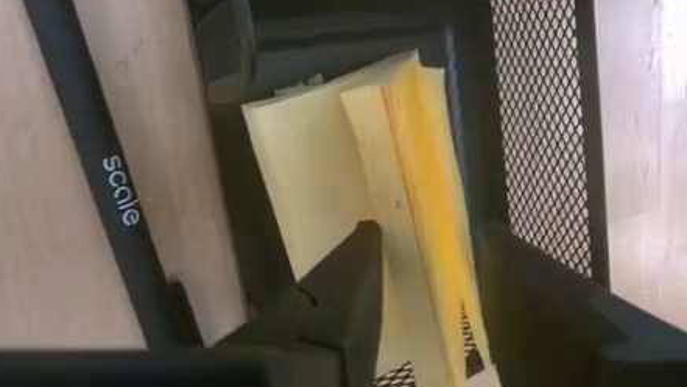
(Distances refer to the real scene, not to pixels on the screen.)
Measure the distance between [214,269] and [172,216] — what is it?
0.020 meters

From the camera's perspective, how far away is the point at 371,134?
3.91 inches

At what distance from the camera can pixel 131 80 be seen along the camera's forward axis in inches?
5.35

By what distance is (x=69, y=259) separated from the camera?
136 millimetres

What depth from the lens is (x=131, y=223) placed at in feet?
0.440

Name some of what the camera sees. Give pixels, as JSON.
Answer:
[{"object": "black wire-mesh organizer", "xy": [516, 27]}]

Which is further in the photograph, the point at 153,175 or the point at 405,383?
the point at 153,175

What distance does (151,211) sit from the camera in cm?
14.3

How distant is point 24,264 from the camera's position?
5.21 inches

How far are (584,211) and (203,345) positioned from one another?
0.408 ft

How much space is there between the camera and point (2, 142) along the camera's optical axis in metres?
0.126

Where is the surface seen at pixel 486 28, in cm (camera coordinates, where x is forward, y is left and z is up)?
(17.3, -5.1, 5.8)

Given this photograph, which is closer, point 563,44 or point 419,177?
point 419,177

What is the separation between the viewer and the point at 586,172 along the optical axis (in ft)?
0.503

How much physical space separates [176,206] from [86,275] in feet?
0.091

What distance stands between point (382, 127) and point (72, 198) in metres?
0.085

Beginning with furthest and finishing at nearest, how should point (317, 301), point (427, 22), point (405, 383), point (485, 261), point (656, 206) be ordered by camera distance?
point (656, 206) → point (427, 22) → point (405, 383) → point (485, 261) → point (317, 301)

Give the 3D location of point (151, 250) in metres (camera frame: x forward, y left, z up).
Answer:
(0.140, 0.050, -0.015)
